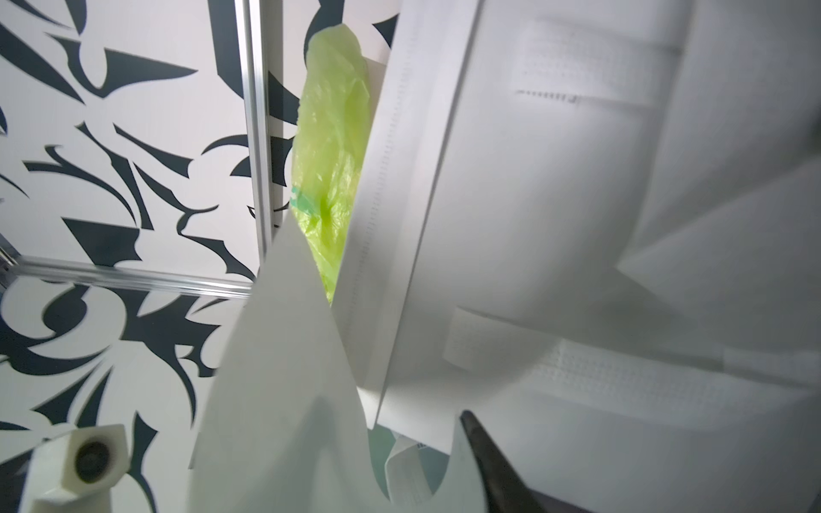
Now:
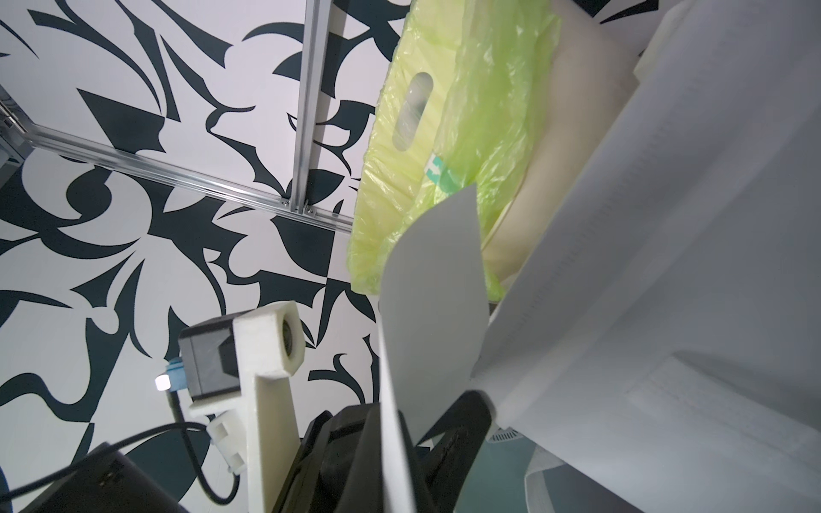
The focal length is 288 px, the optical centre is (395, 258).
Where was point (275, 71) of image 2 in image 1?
[231, 173]
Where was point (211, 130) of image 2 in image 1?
[181, 232]
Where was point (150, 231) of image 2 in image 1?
[123, 337]
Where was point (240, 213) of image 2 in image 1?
[214, 305]
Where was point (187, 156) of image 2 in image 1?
[162, 260]
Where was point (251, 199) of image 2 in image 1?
[225, 290]
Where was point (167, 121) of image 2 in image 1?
[142, 231]
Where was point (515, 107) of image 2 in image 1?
[338, 139]
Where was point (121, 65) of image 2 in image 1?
[100, 191]
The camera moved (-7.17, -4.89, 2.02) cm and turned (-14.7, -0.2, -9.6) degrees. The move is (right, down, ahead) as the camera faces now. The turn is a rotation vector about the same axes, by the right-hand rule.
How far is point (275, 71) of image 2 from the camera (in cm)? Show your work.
Match in image 1: (231, 173)
Lens distortion: small, but non-square pixels can throw off triangulation
Estimated depth ≈ 44.9 cm
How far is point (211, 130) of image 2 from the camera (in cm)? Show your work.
Match in image 1: (181, 232)
Lens distortion: small
Corrected for the turn = (181, 232) rotated by (14.7, 0.2, 9.6) degrees = (181, 115)
Parallax in x = 181 - 211 = -30 px
Pixels from centre = 181 - 395 = -214 px
Depth = (focal length × move right - pixels from centre × move ahead) / parallax = (288 × (-7.17) - (-214) × 2.02) / (-30) = (-2064.96 - (-432.28)) / (-30) = -1632.68 / (-30) = 54.4 cm
